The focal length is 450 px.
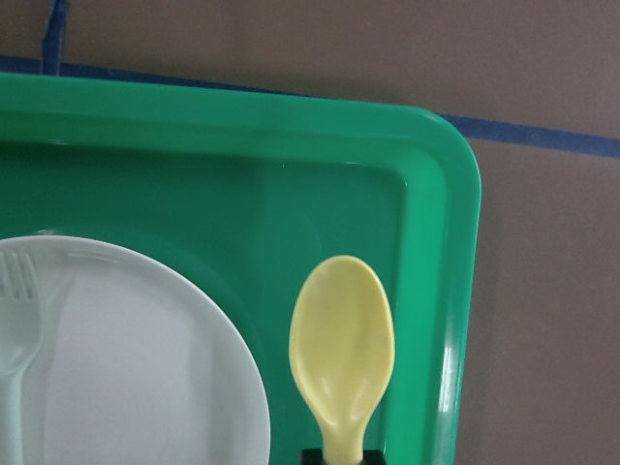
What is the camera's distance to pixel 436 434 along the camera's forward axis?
0.690 ft

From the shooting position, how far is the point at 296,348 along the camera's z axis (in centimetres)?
14.9

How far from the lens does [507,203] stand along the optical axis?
0.23 m

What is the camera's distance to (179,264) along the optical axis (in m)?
0.22

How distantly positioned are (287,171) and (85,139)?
9.2 centimetres

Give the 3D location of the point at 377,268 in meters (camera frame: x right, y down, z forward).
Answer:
(0.034, 0.018, 0.230)

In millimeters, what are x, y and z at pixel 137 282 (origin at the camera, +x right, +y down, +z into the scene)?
(-80, 22, 208)

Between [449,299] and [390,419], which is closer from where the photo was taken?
[449,299]

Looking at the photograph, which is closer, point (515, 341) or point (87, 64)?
point (87, 64)

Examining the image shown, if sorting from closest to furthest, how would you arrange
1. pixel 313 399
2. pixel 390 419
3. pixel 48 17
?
pixel 313 399 < pixel 48 17 < pixel 390 419

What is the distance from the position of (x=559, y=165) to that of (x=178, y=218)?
7.76 inches

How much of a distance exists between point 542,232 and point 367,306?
140 mm

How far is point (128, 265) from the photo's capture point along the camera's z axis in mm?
205

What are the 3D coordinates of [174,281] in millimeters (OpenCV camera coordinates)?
(-61, 21, 204)

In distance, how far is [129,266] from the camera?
205 mm

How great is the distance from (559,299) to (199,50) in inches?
8.92

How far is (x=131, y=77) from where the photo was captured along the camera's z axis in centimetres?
20.7

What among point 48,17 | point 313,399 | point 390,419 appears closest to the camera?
point 313,399

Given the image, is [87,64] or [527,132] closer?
[87,64]

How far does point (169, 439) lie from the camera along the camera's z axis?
0.22 meters

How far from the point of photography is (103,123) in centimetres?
18.5

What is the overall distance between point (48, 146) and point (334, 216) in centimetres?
13.7

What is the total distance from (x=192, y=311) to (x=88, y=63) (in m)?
0.12
